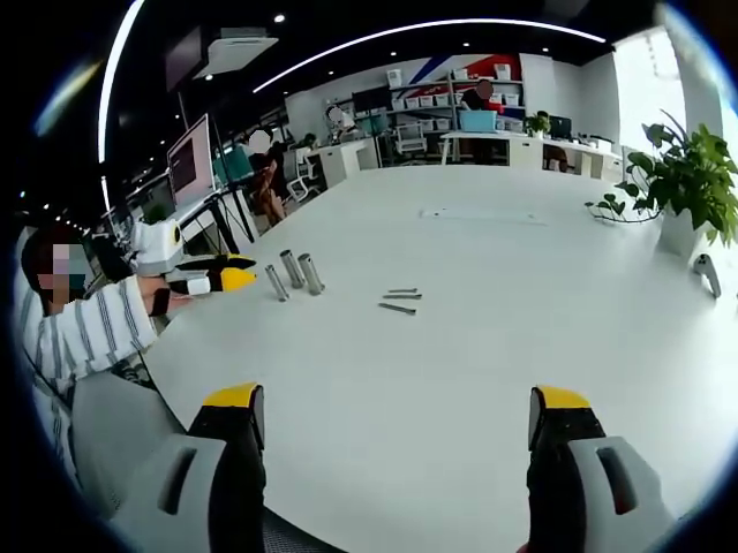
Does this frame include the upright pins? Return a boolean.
true

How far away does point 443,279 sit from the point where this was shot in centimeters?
34.7

